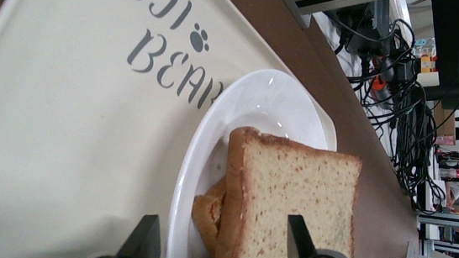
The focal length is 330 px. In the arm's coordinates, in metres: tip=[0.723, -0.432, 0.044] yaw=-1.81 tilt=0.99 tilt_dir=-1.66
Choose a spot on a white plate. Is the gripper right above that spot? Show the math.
White plate: pixel (266, 100)
Spot straight below the gripper: (186, 221)
Offset right in the image ≈ 0.095 m
Offset up in the image ≈ 0.071 m
Image right, in the arm's axes = (cos(yaw), sin(yaw)) = (cos(-1.81), sin(-1.81)) = (-0.237, -0.972)
Image up, in the arm's axes = (-sin(yaw), cos(yaw)) = (0.972, -0.237)
Move = offset right * image right + offset up * image up = 0.095 * (-0.237, -0.972) + 0.071 * (0.972, -0.237) = (0.046, -0.109) m
New position = tip + move = (0.723, -0.432) + (0.046, -0.109) = (0.769, -0.541) m
Length of the move = sqrt(0.046^2 + (-0.109)^2) = 0.118 m
Lined up (within 0.02 m)? 0.118 >= 0.02, so no
